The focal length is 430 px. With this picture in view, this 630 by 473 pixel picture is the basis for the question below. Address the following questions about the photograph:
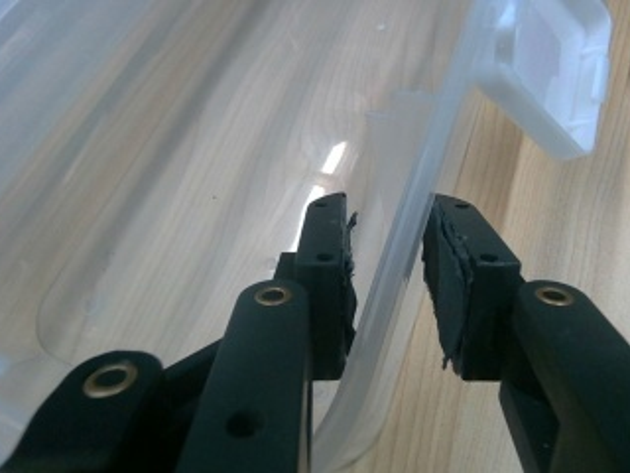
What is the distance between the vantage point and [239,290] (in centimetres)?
20.0

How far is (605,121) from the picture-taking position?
0.193 meters

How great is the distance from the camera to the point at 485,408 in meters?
0.153

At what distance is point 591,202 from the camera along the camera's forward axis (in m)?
0.178

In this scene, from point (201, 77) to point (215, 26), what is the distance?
47 millimetres

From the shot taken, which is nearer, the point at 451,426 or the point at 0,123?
the point at 451,426

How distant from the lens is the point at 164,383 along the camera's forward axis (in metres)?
0.065

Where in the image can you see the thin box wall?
(402, 198)

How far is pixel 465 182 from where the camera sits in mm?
197

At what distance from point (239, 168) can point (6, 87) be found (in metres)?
0.185

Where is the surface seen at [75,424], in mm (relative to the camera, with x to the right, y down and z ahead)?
(-29, 23, 55)

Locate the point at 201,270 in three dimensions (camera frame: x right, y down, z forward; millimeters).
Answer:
(-53, 16, 209)

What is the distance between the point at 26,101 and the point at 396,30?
9.40 inches

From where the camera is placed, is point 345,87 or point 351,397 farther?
point 345,87

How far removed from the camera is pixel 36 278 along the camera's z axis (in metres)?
0.230

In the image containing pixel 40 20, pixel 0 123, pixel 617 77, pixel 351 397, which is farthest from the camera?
pixel 40 20

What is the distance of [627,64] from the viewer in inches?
8.07

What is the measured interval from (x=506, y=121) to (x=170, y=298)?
0.186 metres
